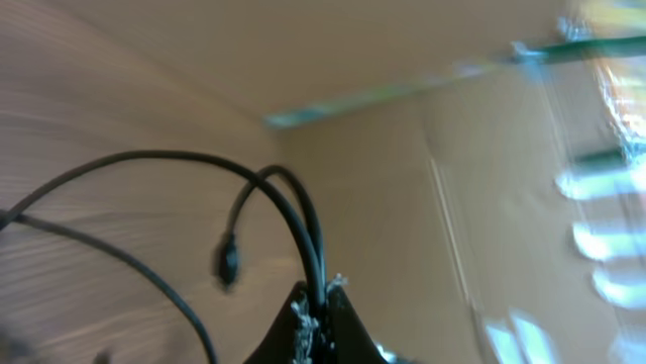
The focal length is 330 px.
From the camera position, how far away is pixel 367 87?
2.721 feet

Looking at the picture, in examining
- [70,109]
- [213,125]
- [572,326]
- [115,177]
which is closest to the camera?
[70,109]

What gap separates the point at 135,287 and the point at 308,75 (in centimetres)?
51.6

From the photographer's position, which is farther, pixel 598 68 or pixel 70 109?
pixel 598 68

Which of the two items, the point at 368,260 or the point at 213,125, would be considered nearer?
the point at 213,125

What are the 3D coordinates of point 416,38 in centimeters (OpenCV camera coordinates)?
(18.1, -28.2, 64.2)

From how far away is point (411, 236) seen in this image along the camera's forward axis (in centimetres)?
88.2

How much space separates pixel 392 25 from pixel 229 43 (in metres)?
0.286

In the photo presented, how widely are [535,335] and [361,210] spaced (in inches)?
20.44

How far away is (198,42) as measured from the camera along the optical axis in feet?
1.724

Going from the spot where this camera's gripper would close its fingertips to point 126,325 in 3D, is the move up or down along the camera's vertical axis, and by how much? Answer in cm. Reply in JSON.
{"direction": "down", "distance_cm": 12.8}

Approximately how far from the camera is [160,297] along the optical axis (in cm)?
42.3

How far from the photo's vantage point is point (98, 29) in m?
0.421

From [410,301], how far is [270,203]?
45.5cm

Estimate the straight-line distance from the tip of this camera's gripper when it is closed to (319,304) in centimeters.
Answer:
1.4

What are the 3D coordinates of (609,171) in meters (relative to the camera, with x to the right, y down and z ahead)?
(0.678, -0.027, 0.772)

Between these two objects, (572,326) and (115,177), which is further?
(572,326)

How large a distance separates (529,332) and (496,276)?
0.486ft

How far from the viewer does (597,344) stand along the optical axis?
755 millimetres

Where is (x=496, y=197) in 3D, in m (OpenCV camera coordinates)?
(0.439, 0.038, 0.834)

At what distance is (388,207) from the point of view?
90.3 cm

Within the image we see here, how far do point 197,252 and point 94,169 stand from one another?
19.4 centimetres

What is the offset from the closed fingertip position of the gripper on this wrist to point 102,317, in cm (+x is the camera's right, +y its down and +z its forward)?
(-23.4, 11.0, 25.0)

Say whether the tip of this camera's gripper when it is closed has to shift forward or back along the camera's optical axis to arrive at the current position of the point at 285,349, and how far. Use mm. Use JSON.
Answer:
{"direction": "back", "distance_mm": 37}

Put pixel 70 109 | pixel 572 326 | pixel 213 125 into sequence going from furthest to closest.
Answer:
pixel 572 326, pixel 213 125, pixel 70 109

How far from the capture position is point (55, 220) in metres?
0.321

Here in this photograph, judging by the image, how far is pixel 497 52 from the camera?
0.773 metres
